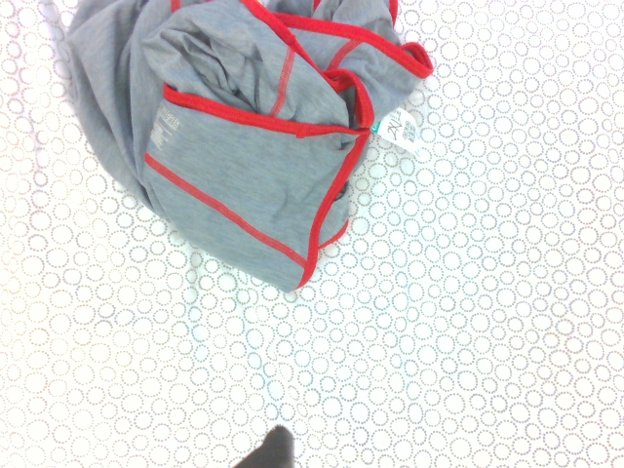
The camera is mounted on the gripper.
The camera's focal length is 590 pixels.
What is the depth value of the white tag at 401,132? About 52.1 cm.
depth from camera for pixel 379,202 About 52.9 cm.
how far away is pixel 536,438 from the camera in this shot About 52.3 cm.
